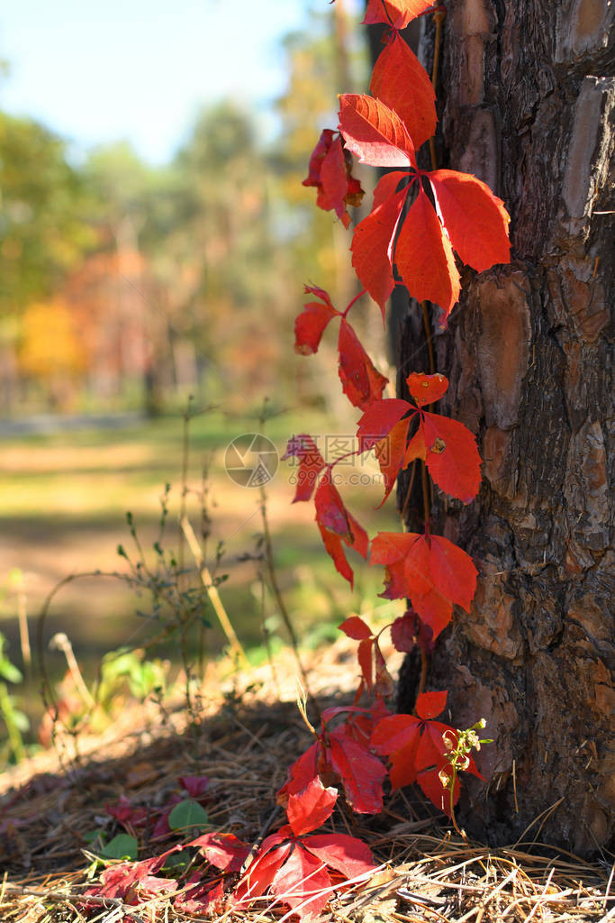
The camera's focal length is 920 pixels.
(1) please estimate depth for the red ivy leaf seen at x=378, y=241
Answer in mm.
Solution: Approximately 417mm.
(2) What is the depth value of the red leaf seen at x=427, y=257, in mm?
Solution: Around 411mm.
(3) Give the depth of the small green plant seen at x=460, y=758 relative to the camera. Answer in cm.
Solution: Somewhere near 46.5cm.
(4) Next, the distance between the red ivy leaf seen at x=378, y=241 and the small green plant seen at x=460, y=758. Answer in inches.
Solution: It's about 10.1in.
